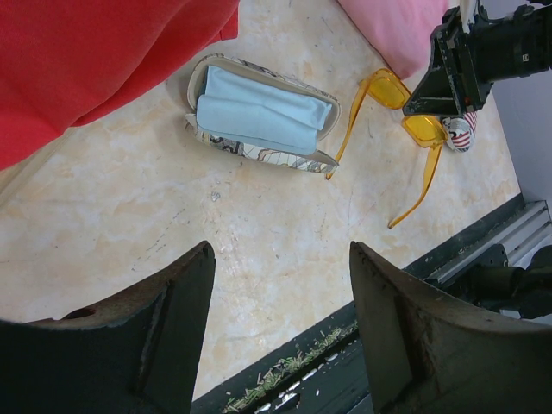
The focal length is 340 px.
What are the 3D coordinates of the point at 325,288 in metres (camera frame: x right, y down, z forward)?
(0.051, 0.091, 0.378)

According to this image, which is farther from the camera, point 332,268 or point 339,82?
point 339,82

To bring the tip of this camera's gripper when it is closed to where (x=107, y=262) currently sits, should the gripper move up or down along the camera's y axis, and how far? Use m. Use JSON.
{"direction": "down", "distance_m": 0.025}

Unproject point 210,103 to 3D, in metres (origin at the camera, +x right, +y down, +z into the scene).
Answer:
(-0.065, -0.096, 0.311)

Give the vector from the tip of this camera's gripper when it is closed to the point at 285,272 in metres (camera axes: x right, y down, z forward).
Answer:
(0.004, 0.048, 0.204)

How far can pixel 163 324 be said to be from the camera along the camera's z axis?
0.087 m

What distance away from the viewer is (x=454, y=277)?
0.492m

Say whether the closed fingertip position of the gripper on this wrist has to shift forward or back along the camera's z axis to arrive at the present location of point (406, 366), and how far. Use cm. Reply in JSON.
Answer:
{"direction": "back", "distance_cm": 6.7}

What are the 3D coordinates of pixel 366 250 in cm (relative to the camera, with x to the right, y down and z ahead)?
(3.3, 1.7, 13.1)

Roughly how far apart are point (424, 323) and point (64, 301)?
10.58 inches

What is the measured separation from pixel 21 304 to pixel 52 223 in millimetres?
60

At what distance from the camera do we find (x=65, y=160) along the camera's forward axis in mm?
262

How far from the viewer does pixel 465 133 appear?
1.637 ft

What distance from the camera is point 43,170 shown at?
10.01 inches

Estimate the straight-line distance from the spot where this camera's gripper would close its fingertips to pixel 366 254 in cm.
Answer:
3.8

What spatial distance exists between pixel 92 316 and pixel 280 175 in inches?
11.87

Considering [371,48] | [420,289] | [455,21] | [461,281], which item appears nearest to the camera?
[420,289]

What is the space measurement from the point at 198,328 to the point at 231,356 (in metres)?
0.213

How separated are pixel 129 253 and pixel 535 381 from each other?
0.931ft

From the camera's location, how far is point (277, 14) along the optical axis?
387mm

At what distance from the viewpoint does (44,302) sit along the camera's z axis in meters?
0.245

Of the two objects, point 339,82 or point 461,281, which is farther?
point 461,281

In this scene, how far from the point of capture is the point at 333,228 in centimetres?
39.3

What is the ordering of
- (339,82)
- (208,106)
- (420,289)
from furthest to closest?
1. (339,82)
2. (208,106)
3. (420,289)

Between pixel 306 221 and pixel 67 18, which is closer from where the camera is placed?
pixel 67 18

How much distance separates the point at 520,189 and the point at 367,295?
2.218ft

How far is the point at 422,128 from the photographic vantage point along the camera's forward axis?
0.477 metres
